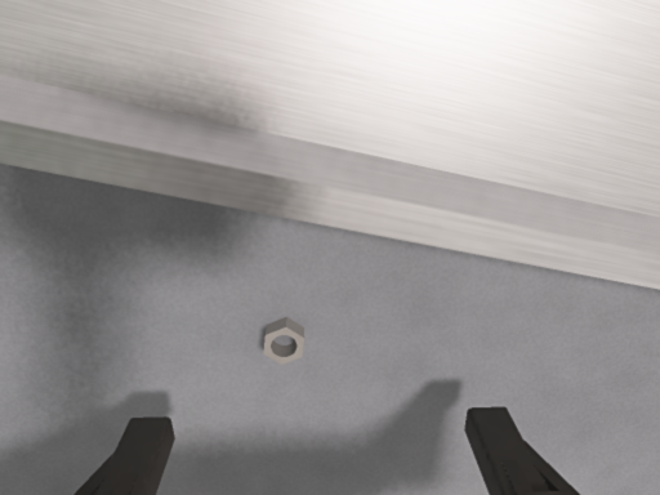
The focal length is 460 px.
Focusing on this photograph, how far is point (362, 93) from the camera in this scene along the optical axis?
0.311 ft

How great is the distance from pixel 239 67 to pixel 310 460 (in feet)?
0.357

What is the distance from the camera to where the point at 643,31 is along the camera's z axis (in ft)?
0.306

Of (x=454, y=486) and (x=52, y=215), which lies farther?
(x=454, y=486)

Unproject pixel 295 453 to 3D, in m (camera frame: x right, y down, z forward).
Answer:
(-0.010, 0.060, 0.135)

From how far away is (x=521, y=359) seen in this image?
0.416 feet

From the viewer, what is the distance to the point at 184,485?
0.450ft

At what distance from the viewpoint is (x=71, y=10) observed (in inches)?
3.39

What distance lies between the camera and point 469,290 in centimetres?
11.8

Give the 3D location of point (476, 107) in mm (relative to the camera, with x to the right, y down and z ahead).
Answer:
(31, -29, 97)

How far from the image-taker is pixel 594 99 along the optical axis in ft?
0.322

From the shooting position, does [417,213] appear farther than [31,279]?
No

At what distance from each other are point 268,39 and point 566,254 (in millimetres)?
66

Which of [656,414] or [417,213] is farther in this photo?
[656,414]

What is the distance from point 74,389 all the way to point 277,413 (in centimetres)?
5.4

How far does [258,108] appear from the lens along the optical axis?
0.311ft

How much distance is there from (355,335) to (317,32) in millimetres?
72
